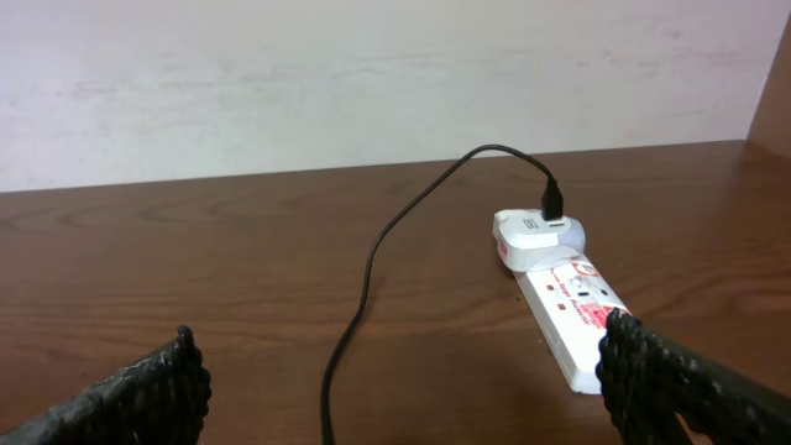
Need the left-right offset of the white adapter wrt the fingertips.
[A] left: 5.3 inches
[B] right: 5.3 inches
[B] right: 5.3 inches
Tell me how much farther the gripper must advance to line up with the white adapter.
[A] 7.2 inches
[B] 13.7 inches
[A] 7.2 inches
